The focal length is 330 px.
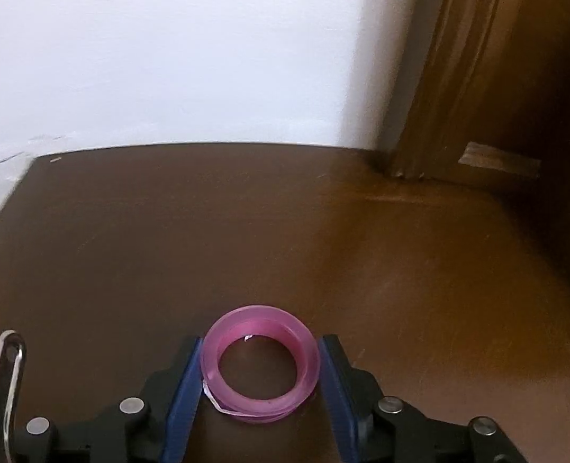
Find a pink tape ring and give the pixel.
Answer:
(257, 323)

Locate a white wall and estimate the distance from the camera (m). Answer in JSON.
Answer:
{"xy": [156, 37], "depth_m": 0.173}

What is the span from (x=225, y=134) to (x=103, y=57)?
0.109 meters

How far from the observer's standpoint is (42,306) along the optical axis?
127 mm

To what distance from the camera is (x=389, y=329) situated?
142 millimetres

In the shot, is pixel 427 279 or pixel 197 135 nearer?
pixel 427 279

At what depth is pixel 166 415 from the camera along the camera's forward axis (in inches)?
2.74

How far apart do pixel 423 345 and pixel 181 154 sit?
0.196 metres

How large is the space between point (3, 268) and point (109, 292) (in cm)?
8.2

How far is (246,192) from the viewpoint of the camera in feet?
0.644

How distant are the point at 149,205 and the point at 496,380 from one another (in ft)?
0.706

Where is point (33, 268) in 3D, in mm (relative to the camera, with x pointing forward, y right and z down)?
(141, -141, 17)

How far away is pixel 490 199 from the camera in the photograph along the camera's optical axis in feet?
0.754

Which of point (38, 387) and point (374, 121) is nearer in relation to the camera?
point (38, 387)

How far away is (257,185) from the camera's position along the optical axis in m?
0.203

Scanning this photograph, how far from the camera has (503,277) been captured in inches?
6.79

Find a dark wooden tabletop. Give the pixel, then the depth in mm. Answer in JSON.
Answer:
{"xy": [316, 233], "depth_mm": 179}

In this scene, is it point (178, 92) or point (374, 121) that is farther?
point (374, 121)

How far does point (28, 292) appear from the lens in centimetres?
13.0

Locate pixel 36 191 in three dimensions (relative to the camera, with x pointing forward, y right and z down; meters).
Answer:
(0.185, -0.180, -0.034)
